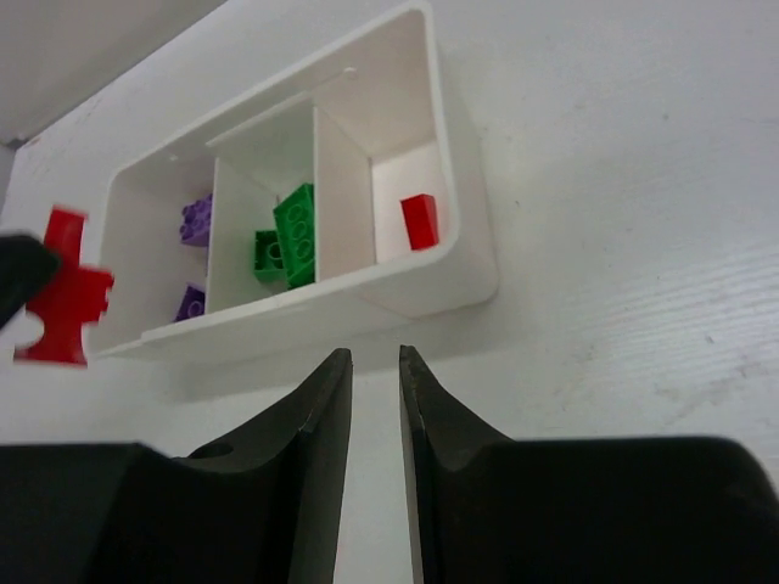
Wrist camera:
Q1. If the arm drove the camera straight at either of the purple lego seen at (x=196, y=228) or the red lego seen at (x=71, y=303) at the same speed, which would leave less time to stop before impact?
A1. the red lego

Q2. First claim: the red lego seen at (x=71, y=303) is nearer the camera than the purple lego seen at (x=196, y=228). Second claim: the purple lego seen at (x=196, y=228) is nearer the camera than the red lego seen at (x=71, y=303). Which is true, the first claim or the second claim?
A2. the first claim

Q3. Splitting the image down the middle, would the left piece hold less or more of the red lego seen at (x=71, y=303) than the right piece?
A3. more

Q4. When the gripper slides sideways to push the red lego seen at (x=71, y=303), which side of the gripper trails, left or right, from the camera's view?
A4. right

